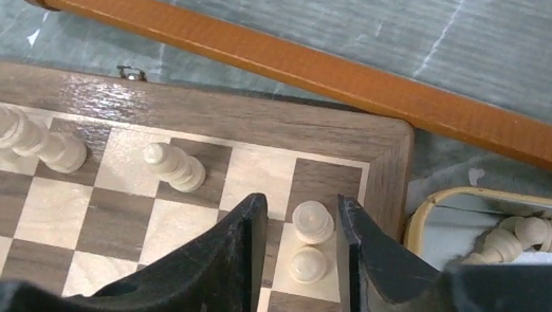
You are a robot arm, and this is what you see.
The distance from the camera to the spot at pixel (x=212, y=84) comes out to 25.7 cm.
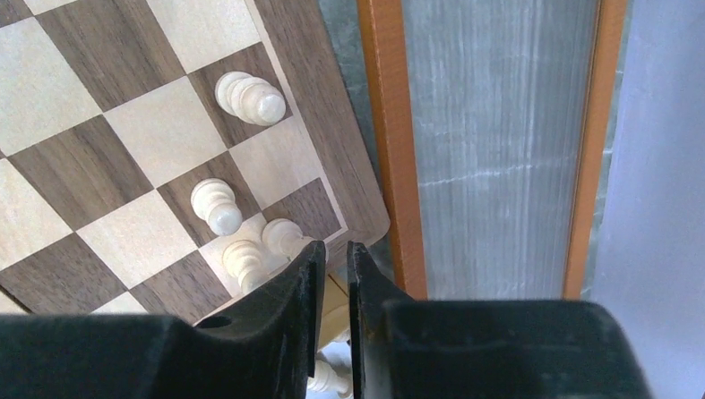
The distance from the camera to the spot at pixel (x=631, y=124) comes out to 32.7 cm.
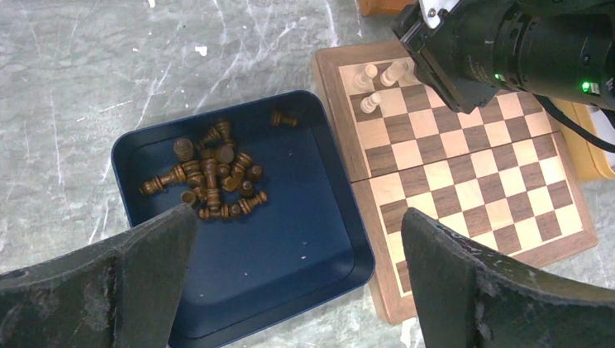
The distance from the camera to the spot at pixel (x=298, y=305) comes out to 32.8 cm.
